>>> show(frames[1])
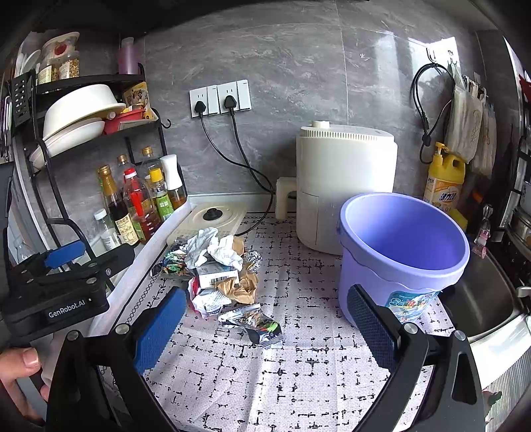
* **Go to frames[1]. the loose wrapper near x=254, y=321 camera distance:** 28.2 centimetres
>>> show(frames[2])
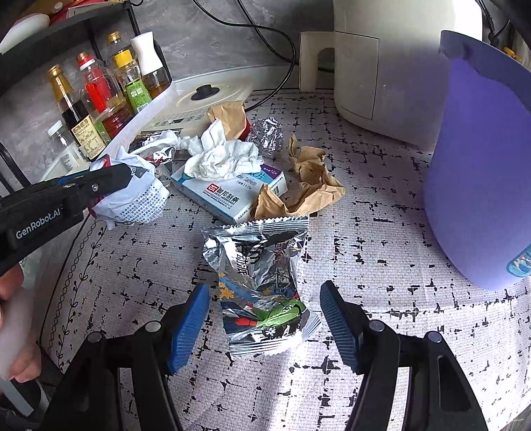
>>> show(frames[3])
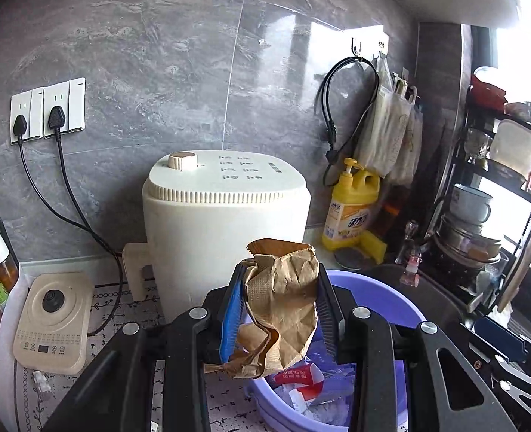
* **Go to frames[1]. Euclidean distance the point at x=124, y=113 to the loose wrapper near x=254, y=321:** 54.9 centimetres
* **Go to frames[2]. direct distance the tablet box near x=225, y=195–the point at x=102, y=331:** 17.6 centimetres
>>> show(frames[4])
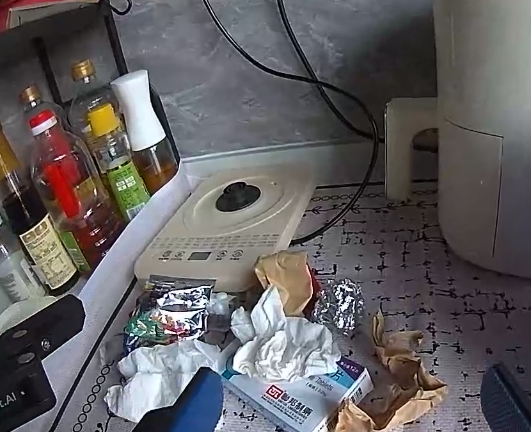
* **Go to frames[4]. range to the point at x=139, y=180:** 50.8 centimetres
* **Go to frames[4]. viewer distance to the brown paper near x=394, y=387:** 22.2 centimetres
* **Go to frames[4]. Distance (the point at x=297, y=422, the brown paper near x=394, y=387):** 6.6 centimetres
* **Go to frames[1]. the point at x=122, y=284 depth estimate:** 35.1 centimetres
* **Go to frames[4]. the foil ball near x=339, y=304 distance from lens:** 28.2 centimetres
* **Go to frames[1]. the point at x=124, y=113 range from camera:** 36.0 centimetres
